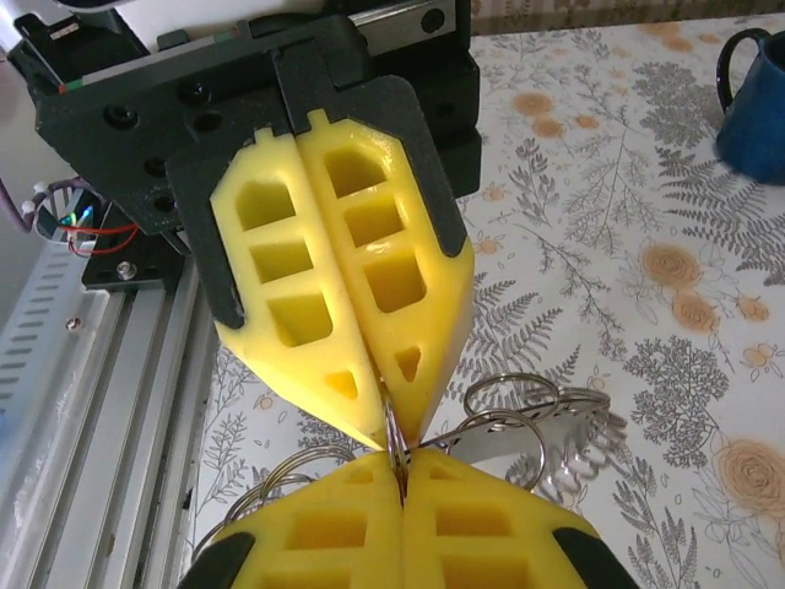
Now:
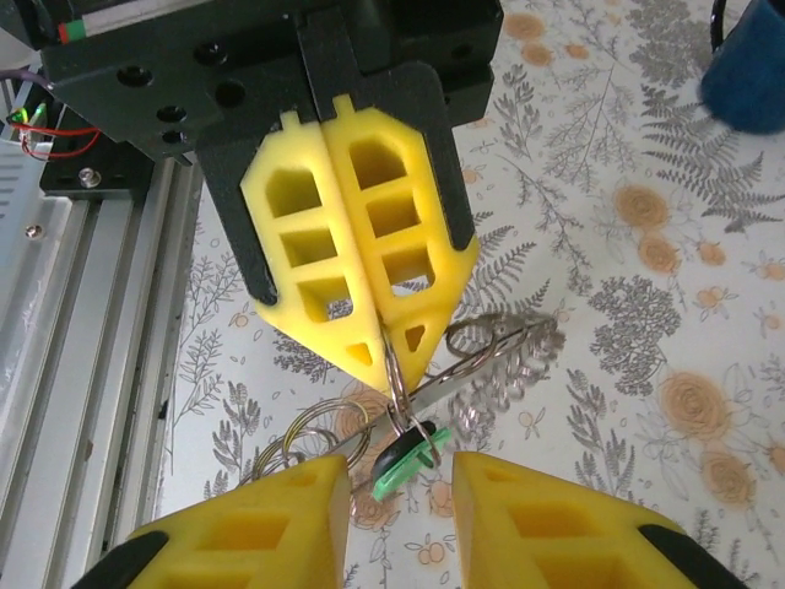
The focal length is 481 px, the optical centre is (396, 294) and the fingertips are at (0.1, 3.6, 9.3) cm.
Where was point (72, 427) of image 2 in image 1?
[96, 520]
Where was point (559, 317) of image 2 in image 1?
[594, 384]
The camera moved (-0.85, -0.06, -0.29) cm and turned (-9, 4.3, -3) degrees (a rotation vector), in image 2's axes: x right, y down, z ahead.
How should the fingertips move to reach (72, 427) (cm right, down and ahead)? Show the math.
Same point in image 1: (96, 520)
Lens distortion: small
Corrected for the turn = (96, 520) rotated by (9, -4.3, 3) degrees = (53, 426)
Parallax in x = 53 - 72 = -19 px
Pixels from centre = 53 - 396 = -343 px
Depth = (focal length · move right - pixels from centre · move ahead) / parallax = (481 · (-0.85) - (-343) · (-0.29)) / (-19) = (-408.85 - 99.47) / (-19) = -508.32 / (-19) = 26.8 cm
Right of the camera ≈ -18.3 cm
Down from the camera ≈ 7.5 cm
From the fingertips = (right, down, depth) - fingertips = (-18.3, 7.5, 26.8) - (0.1, 3.6, 9.3) = (-18.4, 3.9, 17.5) cm
Between the fingers? no
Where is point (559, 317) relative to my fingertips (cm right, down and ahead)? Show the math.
Same point in image 1: (594, 384)
Lens distortion: small
Corrected for the turn = (594, 384) rotated by (9, -4.3, 3) degrees = (547, 315)
Parallax in x = 547 - 559 = -12 px
Pixels from centre = 547 - 396 = 151 px
Depth = (focal length · move right - pixels from centre · move ahead) / parallax = (481 · (-0.85) - 151 · (-0.29)) / (-12) = (-408.85 - (-43.79)) / (-12) = -365.06 / (-12) = 30.4 cm
Right of the camera = (x - centre x) · depth / focal length = (559 - 396) · 30.4 / 481 = 10.3 cm
Down from the camera = (y - centre y) · depth / focal length = (317 - 294) · 30.4 / 481 = 1.5 cm
From the fingertips = (right, down, depth) - fingertips = (10.3, 1.5, 30.4) - (0.1, 3.6, 9.3) = (10.2, -2.1, 21.1) cm
Between the fingers? no
